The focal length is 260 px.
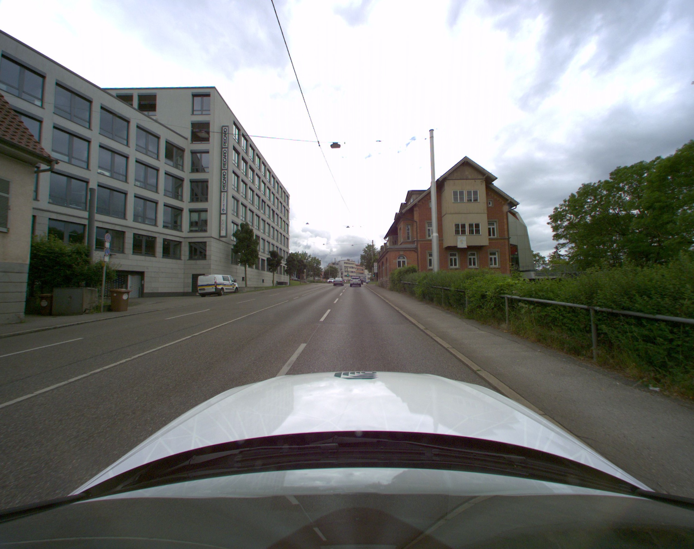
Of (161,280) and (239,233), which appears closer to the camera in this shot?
(161,280)

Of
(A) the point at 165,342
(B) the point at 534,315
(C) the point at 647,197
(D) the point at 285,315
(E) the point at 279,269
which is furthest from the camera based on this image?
(E) the point at 279,269

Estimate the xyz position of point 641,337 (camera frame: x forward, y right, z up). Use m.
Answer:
(3.71, 4.14, -0.91)

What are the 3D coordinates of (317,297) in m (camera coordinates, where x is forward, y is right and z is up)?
(18.61, -2.48, -1.76)

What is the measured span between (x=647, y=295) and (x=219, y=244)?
3374 centimetres

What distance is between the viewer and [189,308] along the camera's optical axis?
13.9 meters

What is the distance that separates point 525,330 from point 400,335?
9.23 ft

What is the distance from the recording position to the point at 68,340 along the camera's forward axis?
6.74m

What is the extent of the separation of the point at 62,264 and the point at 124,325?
669 centimetres

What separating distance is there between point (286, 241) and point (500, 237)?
45.1 metres

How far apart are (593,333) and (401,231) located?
2655cm

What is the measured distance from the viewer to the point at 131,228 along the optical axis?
24204mm

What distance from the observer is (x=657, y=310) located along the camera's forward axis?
3.48m

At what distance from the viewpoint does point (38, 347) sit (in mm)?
6028

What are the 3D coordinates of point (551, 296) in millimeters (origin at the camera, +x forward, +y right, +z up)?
(5378, 4134, -475)

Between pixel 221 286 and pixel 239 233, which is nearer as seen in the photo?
pixel 221 286

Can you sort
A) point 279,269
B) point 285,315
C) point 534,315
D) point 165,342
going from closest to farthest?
point 534,315, point 165,342, point 285,315, point 279,269

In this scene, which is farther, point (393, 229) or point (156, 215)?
point (393, 229)

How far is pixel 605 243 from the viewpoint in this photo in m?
40.9

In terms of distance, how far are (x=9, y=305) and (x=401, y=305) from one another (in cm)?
1469

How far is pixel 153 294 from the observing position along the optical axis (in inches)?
1017

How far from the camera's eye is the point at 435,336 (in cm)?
631

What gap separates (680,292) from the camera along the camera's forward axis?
342cm
